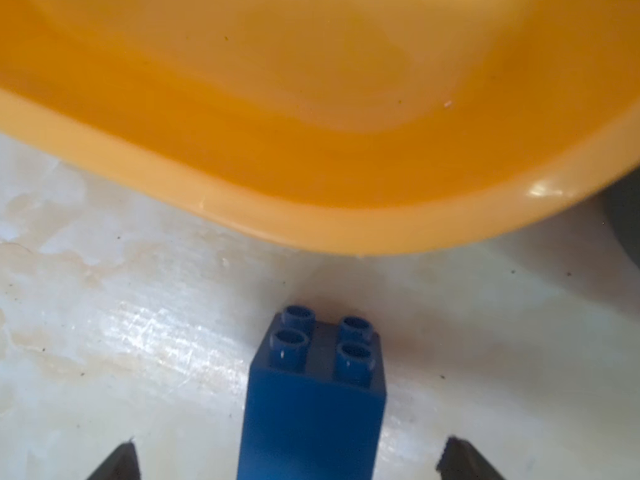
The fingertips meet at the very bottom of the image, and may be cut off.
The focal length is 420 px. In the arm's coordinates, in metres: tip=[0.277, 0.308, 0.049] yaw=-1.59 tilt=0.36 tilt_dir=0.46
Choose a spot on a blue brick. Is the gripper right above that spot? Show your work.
Blue brick: pixel (308, 438)
Where the gripper would land: (288, 457)
Gap right in the image ≈ 0.005 m
Gap up in the image ≈ 0.005 m
Image right, in the arm's axes = (cos(yaw), sin(yaw)) = (cos(-1.59), sin(-1.59)) = (-0.019, -1.000)
Image up, in the arm's axes = (-sin(yaw), cos(yaw)) = (1.000, -0.019)
Move = gap right × image right + gap up × image up = 0.005 × (-0.019, -1.000) + 0.005 × (1.000, -0.019) = (0.005, -0.005) m
Target = tip + move = (0.277, 0.308) + (0.005, -0.005) = (0.282, 0.303) m
Length of the move = √(0.005² + (-0.005)²) = 0.007 m
Lined up (within 0.02 m)? 0.007 < 0.02, so yes
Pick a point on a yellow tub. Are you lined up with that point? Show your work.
Yellow tub: pixel (333, 220)
Where the gripper would land: (288, 457)
Gap right in the image ≈ 0.013 m
Gap up in the image ≈ 0.056 m
Image right, in the arm's axes = (cos(yaw), sin(yaw)) = (cos(-1.59), sin(-1.59)) = (-0.019, -1.000)
Image up, in the arm's axes = (-sin(yaw), cos(yaw)) = (1.000, -0.019)
Move = gap right × image right + gap up × image up = 0.013 × (-0.019, -1.000) + 0.056 × (1.000, -0.019) = (0.056, -0.014) m
Target = tip + move = (0.277, 0.308) + (0.056, -0.014) = (0.333, 0.294) m
Length of the move = √(0.056² + (-0.014)²) = 0.058 m
Lined up (within 0.02 m)? 0.058 ≥ 0.02, so no
